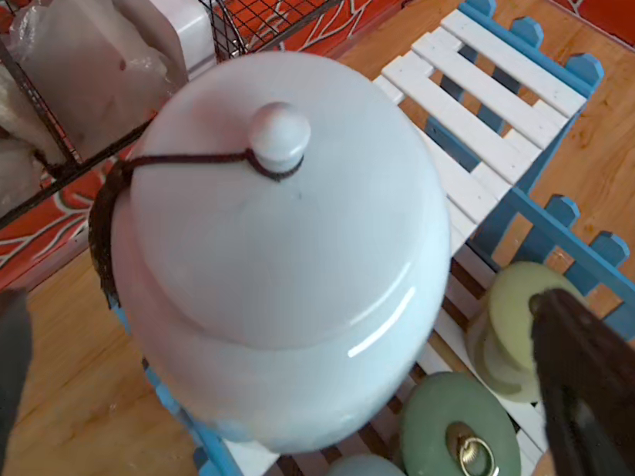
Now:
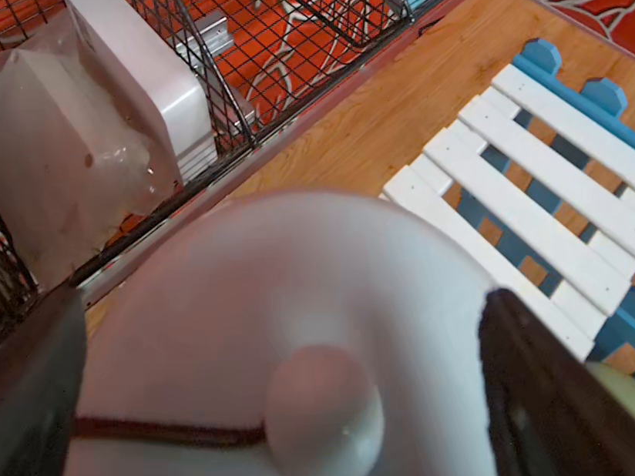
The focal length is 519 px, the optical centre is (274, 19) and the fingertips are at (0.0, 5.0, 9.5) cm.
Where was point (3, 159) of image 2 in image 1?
[53, 70]
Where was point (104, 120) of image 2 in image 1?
[132, 39]
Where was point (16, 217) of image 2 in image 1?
[64, 112]
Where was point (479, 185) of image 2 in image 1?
[426, 98]
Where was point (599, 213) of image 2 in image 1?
[516, 118]
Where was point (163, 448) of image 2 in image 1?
[190, 165]
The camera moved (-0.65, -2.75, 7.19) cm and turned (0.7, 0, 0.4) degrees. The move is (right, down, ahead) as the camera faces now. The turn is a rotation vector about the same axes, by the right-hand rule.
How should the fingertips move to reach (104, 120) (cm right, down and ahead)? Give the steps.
In image 1: (132, 39)
Lens distortion: small, but non-square pixels can throw off triangulation
Estimated depth ≈ 23.9 cm
Right of the camera ≈ -7.9 cm
Down from the camera ≈ 4.4 cm
Offset = (right, down, depth) - fingertips = (-7.9, 4.4, 23.9) - (0.0, 5.0, 9.5) = (-7.9, -0.6, 14.4) cm
Between the fingers? no
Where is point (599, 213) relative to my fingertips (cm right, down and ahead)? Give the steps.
In image 1: (516, 118)
Lens distortion: small
With the camera's turn undone = (516, 118) rotated by (-0.7, 0, -0.4) degrees = (517, 123)
Parallax in y = 123 - 213 = -90 px
Pixels from centre = 123 - 19 = 104 px
Depth = (focal length * move down - pixels from centre * move ahead) / parallax = (519 * (-2.75) - 104 * 7.19) / (-90) = (-1427.25 - 747.76) / (-90) = -2175.01 / (-90) = 24.2 cm
Right of the camera ≈ 15.2 cm
Down from the camera ≈ 8.5 cm
Offset = (right, down, depth) - fingertips = (15.2, 8.5, 24.2) - (0.0, 5.0, 9.5) = (15.2, 3.5, 14.7) cm
Between the fingers? no
